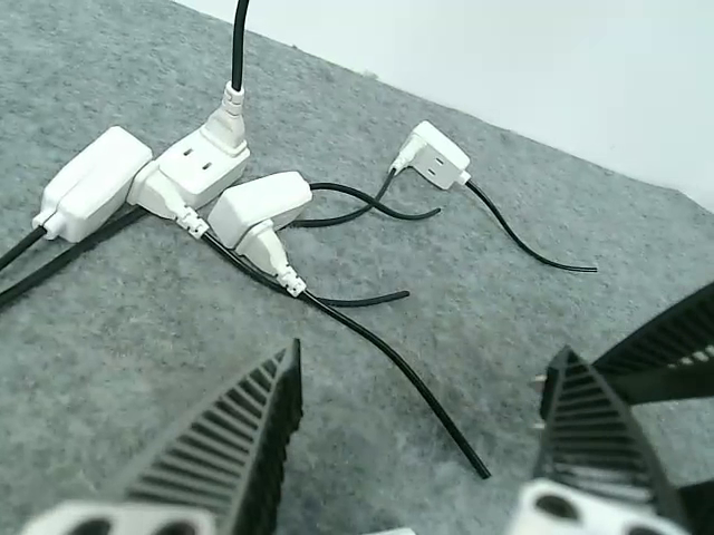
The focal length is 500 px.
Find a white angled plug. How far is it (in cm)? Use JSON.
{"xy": [257, 208], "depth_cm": 24.1}
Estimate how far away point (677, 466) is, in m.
0.320
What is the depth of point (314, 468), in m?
0.208
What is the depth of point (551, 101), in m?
0.523
